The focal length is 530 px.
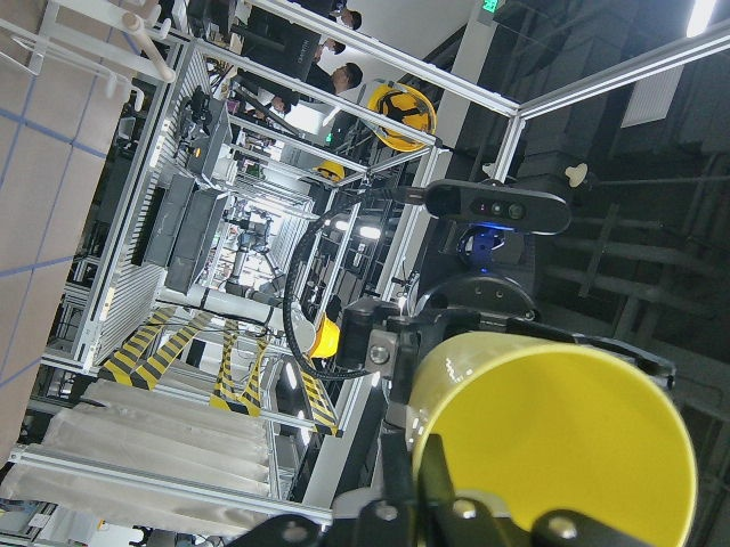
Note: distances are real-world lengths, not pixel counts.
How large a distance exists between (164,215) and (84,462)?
94.2cm

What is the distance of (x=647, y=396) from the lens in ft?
0.481

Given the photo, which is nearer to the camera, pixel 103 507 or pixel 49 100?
pixel 49 100

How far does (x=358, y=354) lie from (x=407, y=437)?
0.254 ft

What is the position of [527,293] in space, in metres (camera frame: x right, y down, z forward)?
(0.090, 0.010, 0.298)

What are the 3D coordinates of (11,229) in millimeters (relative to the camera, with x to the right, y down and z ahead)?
(-559, -72, 828)

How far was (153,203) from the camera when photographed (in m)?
1.936

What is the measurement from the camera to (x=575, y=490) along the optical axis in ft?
0.582

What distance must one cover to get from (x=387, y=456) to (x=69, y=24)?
837 mm

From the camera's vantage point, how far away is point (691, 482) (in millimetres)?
139

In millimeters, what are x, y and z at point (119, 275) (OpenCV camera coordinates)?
(-844, -2, 1794)

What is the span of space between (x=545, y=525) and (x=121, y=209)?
184.6 centimetres

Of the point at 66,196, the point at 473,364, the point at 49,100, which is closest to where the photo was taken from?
the point at 473,364

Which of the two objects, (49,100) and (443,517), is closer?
(443,517)

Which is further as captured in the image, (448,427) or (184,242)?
(184,242)

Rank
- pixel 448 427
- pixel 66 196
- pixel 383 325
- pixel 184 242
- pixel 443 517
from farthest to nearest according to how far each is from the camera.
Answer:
pixel 184 242 → pixel 66 196 → pixel 383 325 → pixel 448 427 → pixel 443 517

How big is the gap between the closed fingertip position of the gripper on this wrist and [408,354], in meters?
0.055

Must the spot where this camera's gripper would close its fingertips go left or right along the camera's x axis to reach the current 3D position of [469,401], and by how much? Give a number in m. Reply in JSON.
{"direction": "right", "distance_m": 0.026}

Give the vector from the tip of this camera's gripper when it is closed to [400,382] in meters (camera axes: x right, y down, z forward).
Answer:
(0.000, -0.016, 0.044)

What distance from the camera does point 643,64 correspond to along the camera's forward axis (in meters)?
0.923

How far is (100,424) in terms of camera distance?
8.757 feet

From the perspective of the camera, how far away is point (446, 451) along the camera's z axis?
20.2cm

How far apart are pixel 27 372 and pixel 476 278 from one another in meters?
1.174

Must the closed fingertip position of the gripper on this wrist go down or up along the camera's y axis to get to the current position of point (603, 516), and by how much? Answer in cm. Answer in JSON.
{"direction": "down", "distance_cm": 1.8}

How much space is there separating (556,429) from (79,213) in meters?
1.190

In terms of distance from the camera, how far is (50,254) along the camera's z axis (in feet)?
3.420

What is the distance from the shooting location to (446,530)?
0.107 metres
